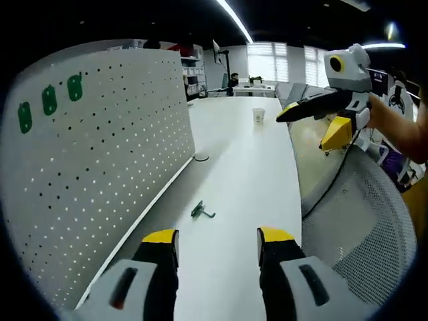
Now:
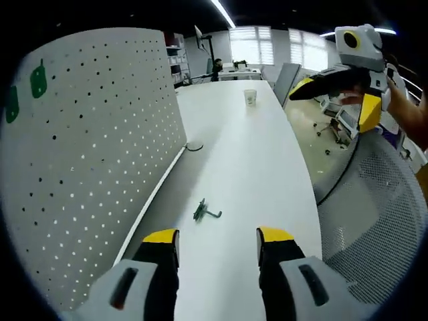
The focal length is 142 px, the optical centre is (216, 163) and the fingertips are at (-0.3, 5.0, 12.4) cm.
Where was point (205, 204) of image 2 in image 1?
[202, 205]
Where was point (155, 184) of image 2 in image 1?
[161, 187]
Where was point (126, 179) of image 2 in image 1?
[132, 184]
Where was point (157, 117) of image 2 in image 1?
[170, 129]
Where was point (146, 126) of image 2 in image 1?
[159, 135]
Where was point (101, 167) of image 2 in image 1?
[112, 172]
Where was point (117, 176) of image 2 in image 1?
[124, 181]
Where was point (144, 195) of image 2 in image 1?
[146, 199]
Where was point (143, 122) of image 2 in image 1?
[158, 133]
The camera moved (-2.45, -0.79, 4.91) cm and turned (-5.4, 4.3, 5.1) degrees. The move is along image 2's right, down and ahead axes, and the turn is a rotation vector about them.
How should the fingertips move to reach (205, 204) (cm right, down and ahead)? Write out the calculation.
In image 1: (202, 205)
Lens distortion: too large to triangulate
Depth by eye ≈ 27.1 cm
Right of the camera ≈ -2.3 cm
Down from the camera ≈ 8.0 cm
Offset = (right, down, depth) - fingertips = (-2.3, 8.0, 27.1) - (-0.3, 5.0, 12.4) = (-2.0, 3.0, 14.7) cm
Would the fingertips close on that exact spot? no
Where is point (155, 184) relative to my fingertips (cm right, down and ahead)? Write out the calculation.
In image 1: (161, 187)
Lens distortion: small
With the camera's turn undone = (161, 187) rotated by (5.4, -4.3, -5.1) degrees = (151, 179)
Parallax in y = 179 - 184 = -5 px, too small to triangulate
Depth by eye ≈ 30.7 cm
Right of the camera ≈ -14.3 cm
Down from the camera ≈ 4.9 cm
Offset = (right, down, depth) - fingertips = (-14.3, 4.9, 30.7) - (-0.3, 5.0, 12.4) = (-14.0, -0.1, 18.3) cm
Would the fingertips close on that exact spot? no
